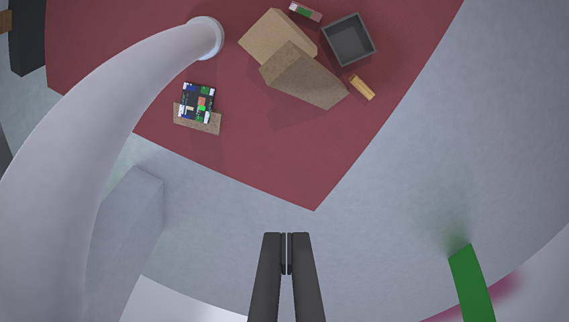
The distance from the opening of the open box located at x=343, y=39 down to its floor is 3 cm.
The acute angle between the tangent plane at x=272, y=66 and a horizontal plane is 42°.
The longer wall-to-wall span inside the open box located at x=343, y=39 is 7 cm.
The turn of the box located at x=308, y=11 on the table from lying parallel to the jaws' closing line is 25°.
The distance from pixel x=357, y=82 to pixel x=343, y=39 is 8 cm.
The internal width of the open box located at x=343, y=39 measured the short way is 6 cm.
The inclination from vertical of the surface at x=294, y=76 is 42°.
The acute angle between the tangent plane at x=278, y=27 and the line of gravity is 90°.
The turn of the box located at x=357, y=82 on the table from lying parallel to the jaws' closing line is 38°.
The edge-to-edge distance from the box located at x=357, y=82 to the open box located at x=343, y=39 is 3 cm.
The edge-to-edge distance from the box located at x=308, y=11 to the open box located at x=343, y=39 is 1 cm.
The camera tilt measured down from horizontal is 53°.
